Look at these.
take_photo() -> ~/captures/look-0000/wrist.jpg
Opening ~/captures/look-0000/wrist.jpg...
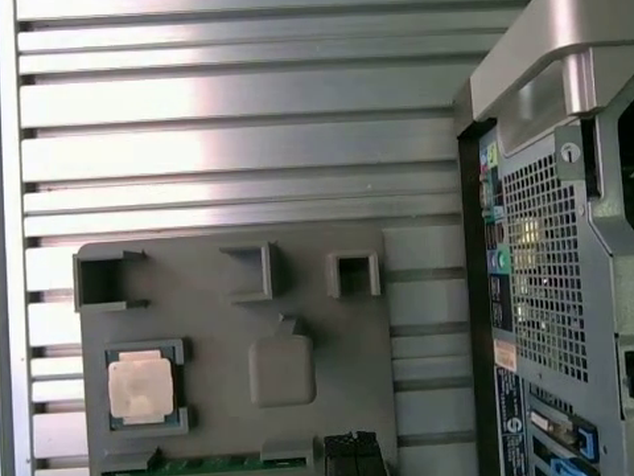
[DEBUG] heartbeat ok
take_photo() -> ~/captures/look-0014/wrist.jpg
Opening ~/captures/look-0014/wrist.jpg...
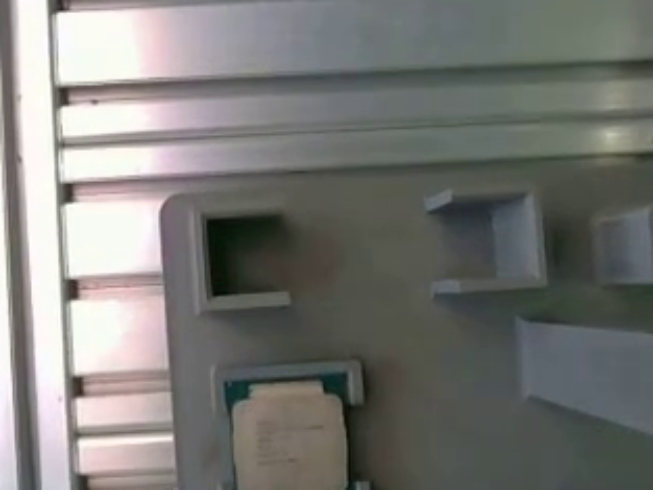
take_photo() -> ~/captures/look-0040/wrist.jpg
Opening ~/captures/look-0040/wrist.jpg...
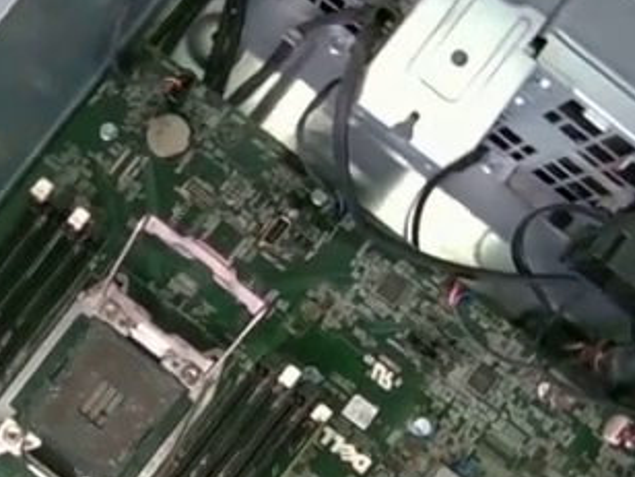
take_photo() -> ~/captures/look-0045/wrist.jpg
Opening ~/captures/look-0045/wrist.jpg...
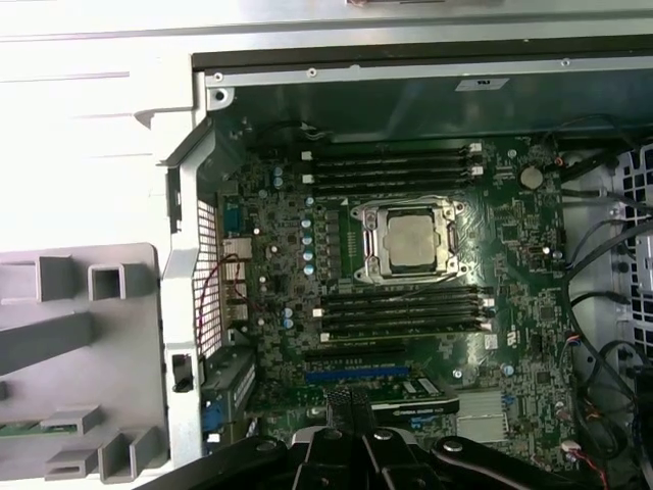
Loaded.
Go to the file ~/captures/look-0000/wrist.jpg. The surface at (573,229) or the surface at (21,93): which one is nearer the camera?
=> surface at (573,229)
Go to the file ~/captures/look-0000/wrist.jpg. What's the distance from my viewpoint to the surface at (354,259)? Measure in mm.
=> 344
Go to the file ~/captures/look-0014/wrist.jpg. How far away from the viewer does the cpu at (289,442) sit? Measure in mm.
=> 318
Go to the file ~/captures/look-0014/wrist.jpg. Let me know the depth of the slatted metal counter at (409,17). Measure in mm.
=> 354
